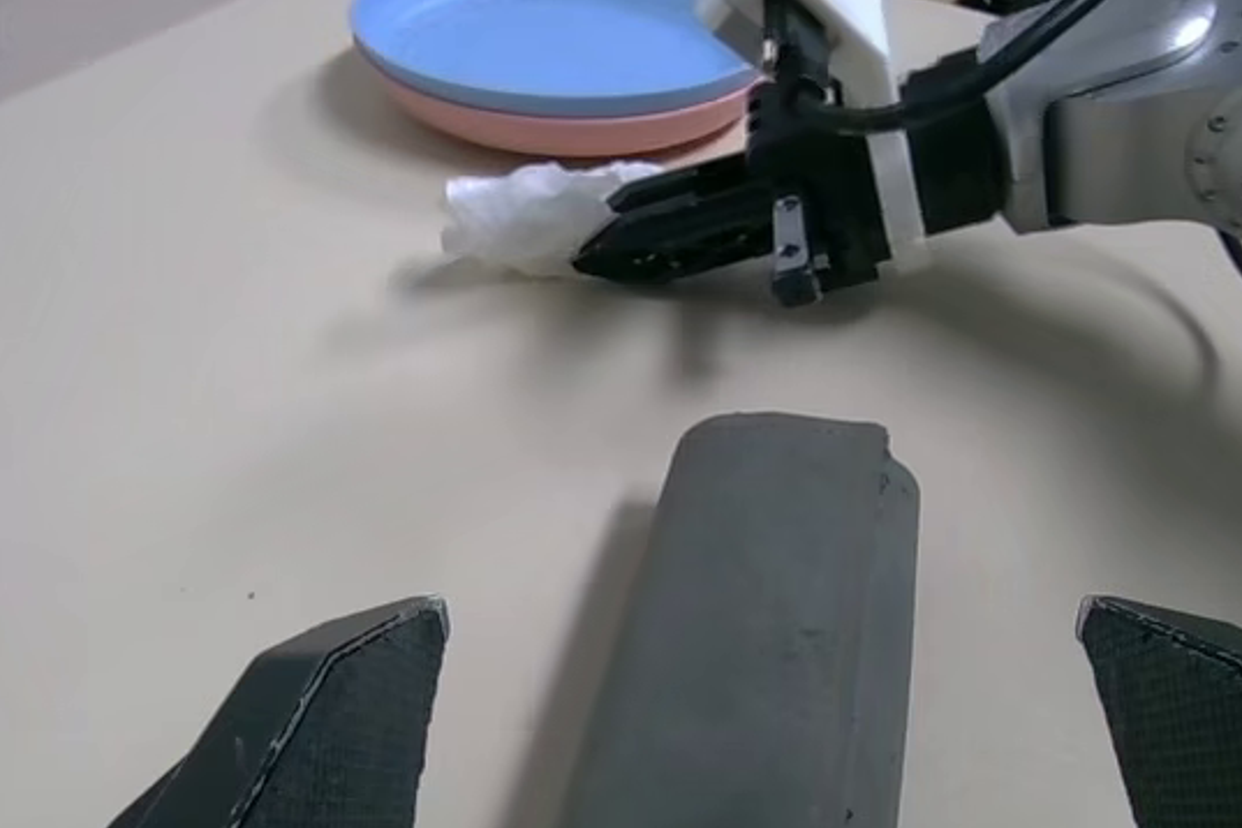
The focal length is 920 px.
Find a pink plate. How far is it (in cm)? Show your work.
Location: (546, 128)
Endpoints: (406, 110), (729, 124)
Apparent size = √((729 − 406)² + (124 − 110)²) = 323 px
True size ≈ 13.6 cm
Depth = focal length × true size ÷ apparent size = 920 × 13.6 ÷ 323 = 38.7 cm
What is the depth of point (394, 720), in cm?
8.6
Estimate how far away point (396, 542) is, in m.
0.24
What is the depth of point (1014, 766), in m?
0.20
